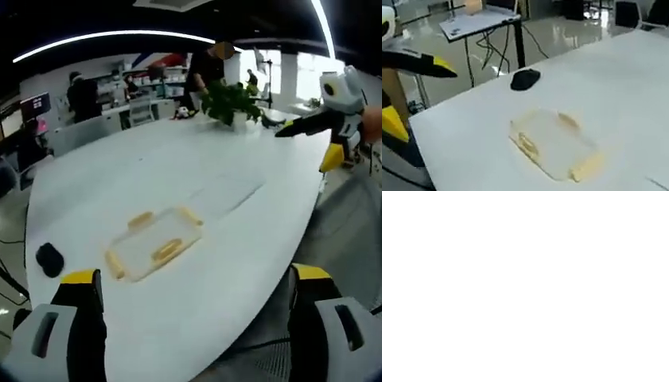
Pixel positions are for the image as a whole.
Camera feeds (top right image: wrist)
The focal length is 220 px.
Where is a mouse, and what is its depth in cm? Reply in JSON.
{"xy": [525, 79], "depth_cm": 60.5}
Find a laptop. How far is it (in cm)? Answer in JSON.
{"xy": [492, 4], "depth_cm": 88.1}
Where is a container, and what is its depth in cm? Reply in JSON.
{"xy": [555, 142], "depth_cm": 41.2}
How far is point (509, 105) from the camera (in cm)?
52.3
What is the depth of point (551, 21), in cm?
473.8
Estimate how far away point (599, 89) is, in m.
0.58
